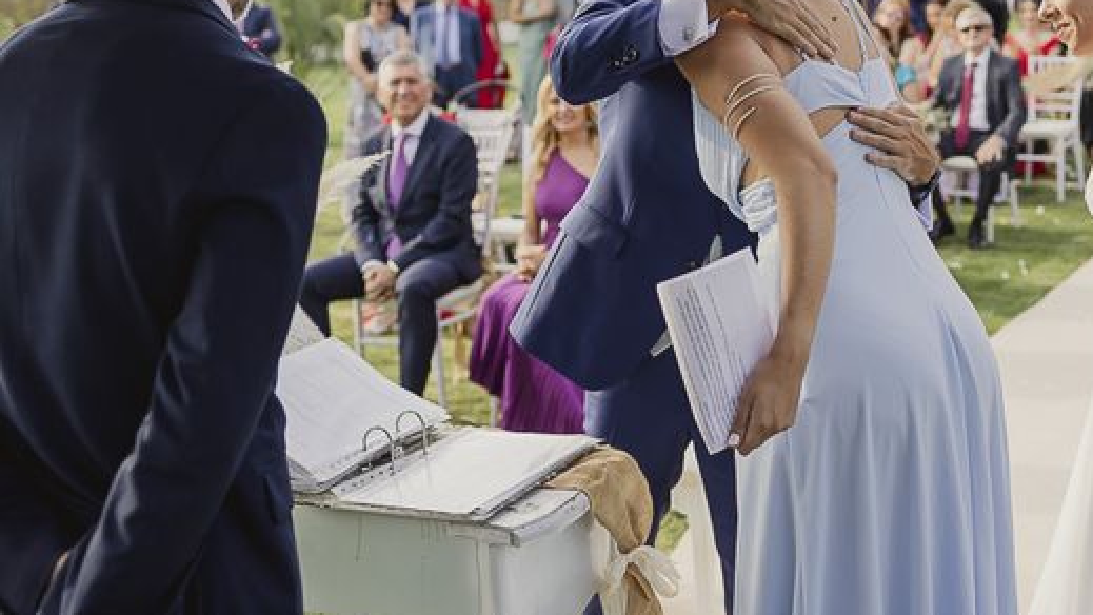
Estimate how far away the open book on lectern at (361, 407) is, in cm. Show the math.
Endpoints: (292, 489), (440, 407)
Real size: about 32.3 cm
Size in pixels = sqrt((440 - 292)^2 + (489 - 407)^2) = 169 px
Focal length: about 1470 px
Distance from the camera = focal length * real size / size in pixels = 1470 * 32.3 / 169 = 281.0 cm
